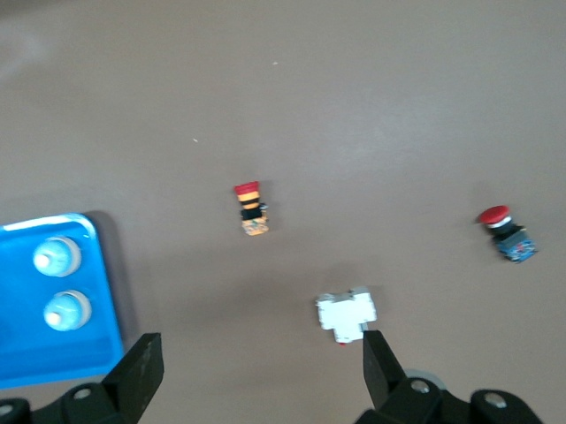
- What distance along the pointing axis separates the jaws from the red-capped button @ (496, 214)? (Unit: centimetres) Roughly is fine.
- 31 centimetres
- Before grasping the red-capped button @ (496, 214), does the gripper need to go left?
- no
